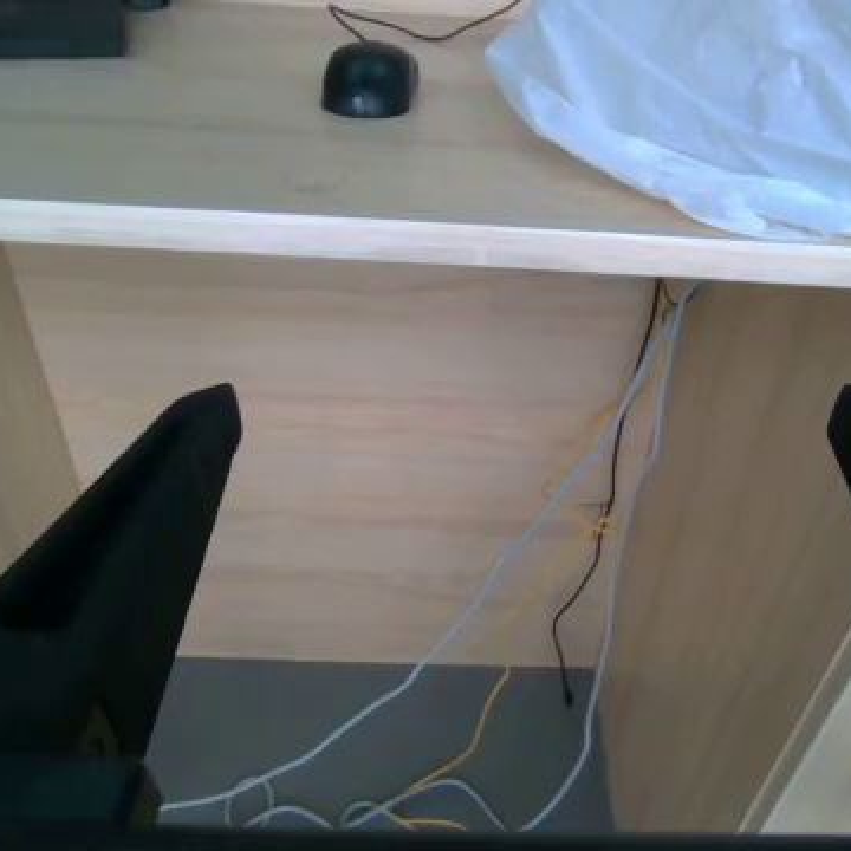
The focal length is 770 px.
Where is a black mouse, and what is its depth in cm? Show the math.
Position in the image: (372, 69)
Endpoints: (325, 79), (417, 79)
Span in pixels = 417 - 325 = 92 px
Real span: about 5.3 cm
Distance = focal length * real span / span in pixels = 770 * 5.3 / 92 = 44.4 cm
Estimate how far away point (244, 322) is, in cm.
85.9
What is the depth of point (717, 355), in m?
0.73
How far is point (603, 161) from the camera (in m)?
0.34
